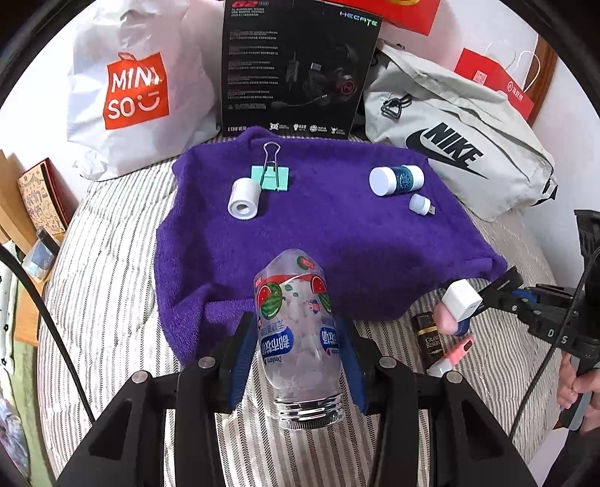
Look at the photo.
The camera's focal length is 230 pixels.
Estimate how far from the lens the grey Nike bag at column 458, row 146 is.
25.2 cm
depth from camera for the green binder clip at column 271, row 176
24.2 cm
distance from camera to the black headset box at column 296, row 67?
23.3 cm
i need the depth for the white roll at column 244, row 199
20.2 cm
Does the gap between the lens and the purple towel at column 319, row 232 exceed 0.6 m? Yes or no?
no
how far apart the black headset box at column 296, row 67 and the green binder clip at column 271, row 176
17.3 cm
